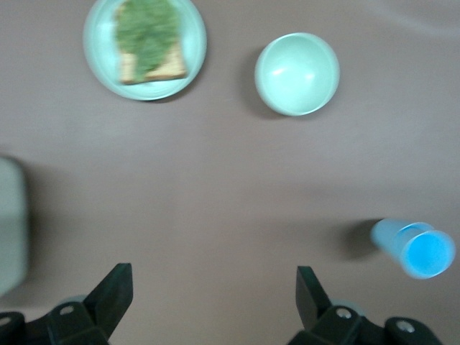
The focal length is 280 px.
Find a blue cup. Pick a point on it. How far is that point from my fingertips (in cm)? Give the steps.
Where the fingertips would meet: at (214, 280), depth ≈ 16.4 cm
Blue cup: at (422, 249), depth ≈ 46.2 cm
Ahead = object depth − fingertip depth = 46.2 − 16.4 = 29.8 cm
Right of the fingertips ≈ 32.8 cm
Down from the fingertips ≈ 6.2 cm
Total distance = √(ahead² + right² + down²) = √(29.8² + 32.8² + 6.2²) = 44.7 cm
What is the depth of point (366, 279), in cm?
56.2
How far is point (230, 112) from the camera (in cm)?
51.9
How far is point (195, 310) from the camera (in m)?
0.55
